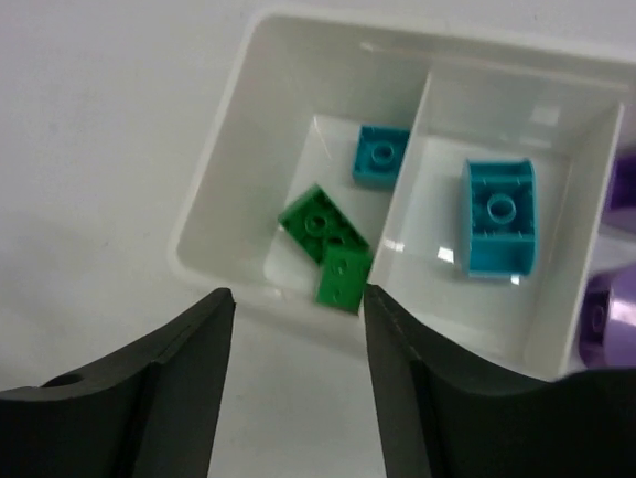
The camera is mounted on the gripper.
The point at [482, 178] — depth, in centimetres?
Its depth is about 22.1 cm.

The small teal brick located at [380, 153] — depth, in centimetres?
Its depth is about 26.0 cm.

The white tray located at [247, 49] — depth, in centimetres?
Its depth is about 20.8 cm.

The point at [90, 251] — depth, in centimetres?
Its depth is about 31.5 cm.

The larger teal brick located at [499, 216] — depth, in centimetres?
Its depth is about 21.9 cm.

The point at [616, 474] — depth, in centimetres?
Its depth is about 3.0 cm.

